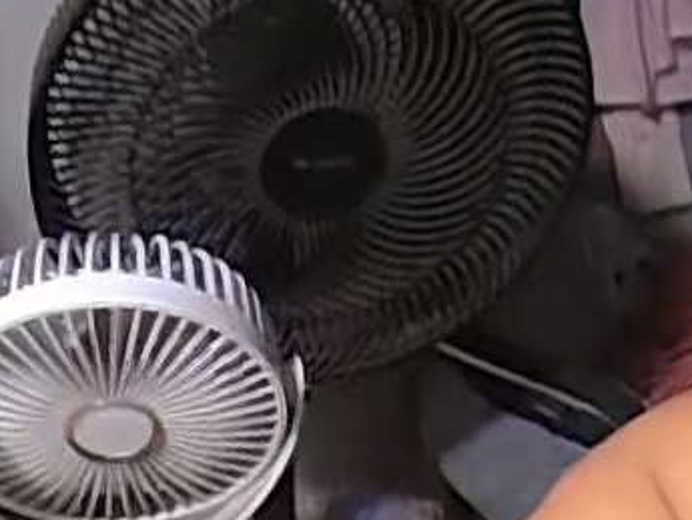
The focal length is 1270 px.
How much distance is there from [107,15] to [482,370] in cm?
58.2

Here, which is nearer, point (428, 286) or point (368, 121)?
point (368, 121)

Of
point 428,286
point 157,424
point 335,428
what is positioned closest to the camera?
point 157,424

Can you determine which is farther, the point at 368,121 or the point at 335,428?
the point at 335,428

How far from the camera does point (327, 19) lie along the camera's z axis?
1016 mm

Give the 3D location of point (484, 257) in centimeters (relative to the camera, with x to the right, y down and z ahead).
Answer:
(11.1, -0.2, 103.1)

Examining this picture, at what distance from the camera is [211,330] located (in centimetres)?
50.7

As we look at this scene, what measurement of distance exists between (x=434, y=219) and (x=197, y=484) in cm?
46.2

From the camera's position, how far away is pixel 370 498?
1.48 m

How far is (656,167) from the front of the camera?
1.69m

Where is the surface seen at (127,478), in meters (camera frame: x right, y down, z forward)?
(-0.100, 0.100, 0.578)

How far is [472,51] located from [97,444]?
488 mm

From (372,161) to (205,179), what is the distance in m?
0.14

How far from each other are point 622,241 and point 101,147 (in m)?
0.85

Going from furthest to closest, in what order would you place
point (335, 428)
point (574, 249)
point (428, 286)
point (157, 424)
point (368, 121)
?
1. point (574, 249)
2. point (335, 428)
3. point (428, 286)
4. point (368, 121)
5. point (157, 424)

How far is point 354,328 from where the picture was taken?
3.457ft

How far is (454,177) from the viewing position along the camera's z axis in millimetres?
979

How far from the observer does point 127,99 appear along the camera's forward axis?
3.255 ft

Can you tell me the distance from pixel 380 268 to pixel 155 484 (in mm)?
473

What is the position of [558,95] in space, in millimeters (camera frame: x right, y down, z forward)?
(160, -124, 973)

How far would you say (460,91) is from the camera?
935 mm

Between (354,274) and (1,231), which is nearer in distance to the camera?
(354,274)

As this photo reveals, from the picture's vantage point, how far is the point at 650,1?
5.168 ft
